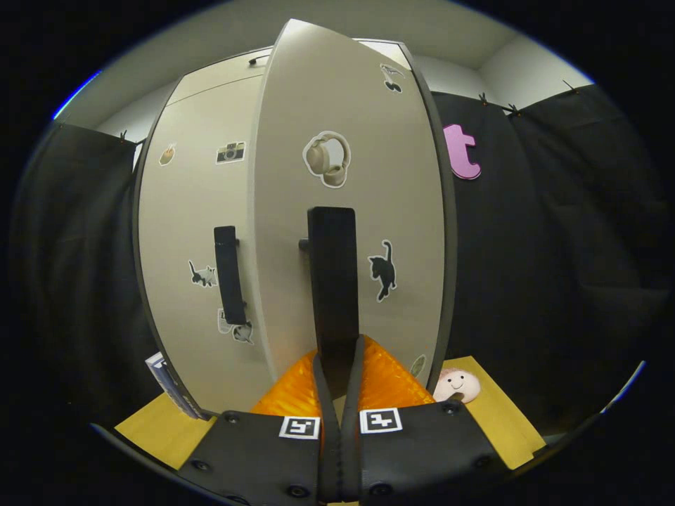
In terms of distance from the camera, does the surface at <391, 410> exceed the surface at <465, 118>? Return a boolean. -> false
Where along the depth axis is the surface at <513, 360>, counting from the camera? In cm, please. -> 65.0
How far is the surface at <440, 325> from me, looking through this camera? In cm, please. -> 24.9
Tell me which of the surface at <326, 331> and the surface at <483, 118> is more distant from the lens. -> surface at <483, 118>
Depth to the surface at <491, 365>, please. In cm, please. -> 65.7
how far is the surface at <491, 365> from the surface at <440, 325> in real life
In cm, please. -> 77.6
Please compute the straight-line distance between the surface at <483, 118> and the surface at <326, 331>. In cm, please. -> 103.2
